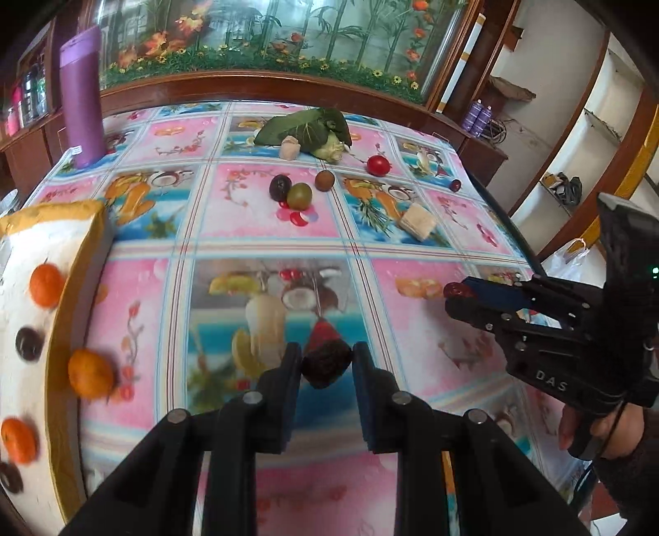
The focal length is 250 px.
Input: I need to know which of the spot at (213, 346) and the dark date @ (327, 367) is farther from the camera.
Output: the spot at (213, 346)
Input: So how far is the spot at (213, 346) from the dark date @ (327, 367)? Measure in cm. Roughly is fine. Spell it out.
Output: eight centimetres
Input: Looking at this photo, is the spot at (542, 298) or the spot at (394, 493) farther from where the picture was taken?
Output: the spot at (542, 298)
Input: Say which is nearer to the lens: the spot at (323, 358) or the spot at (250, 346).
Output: the spot at (323, 358)
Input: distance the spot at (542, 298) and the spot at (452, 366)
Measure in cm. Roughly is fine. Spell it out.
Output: nine centimetres
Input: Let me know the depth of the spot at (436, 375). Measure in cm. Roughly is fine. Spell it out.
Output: seventeen centimetres
